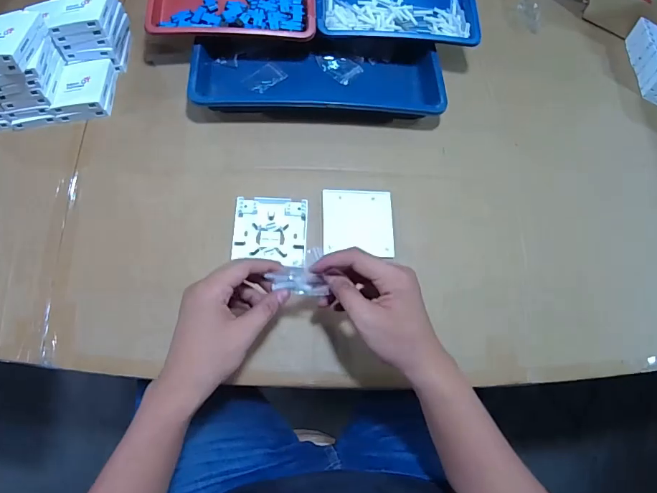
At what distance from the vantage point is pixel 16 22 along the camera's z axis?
1.404ft

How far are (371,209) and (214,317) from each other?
0.259 meters

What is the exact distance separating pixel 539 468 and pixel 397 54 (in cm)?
122.8

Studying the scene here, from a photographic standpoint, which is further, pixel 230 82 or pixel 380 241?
pixel 230 82

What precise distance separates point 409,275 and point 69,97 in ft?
1.720

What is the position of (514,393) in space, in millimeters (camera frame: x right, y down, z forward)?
(494, 364, 1029)

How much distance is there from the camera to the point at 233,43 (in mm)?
607

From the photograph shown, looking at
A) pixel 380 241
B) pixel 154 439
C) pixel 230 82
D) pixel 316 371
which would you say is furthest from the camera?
pixel 230 82

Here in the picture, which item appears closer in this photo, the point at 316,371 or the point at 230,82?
the point at 316,371

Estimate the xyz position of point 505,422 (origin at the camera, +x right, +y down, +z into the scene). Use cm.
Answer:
(49.5, 45.5, 105.4)

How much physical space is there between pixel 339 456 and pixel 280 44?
567 millimetres

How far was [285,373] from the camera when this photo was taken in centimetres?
48.2

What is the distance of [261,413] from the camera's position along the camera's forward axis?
1.687 feet

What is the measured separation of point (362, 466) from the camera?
1.472 feet

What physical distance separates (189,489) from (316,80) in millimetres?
560

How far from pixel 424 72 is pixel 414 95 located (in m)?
0.040

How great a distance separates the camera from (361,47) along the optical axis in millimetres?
625

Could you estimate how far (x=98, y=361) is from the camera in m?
0.460

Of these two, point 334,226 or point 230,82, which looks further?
point 230,82

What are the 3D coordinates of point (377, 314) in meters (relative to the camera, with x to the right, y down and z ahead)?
(0.044, 0.059, 0.389)

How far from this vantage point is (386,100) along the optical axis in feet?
2.007

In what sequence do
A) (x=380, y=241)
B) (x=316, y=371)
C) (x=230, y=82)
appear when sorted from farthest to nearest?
(x=230, y=82)
(x=380, y=241)
(x=316, y=371)

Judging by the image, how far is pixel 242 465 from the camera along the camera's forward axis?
44.8 centimetres
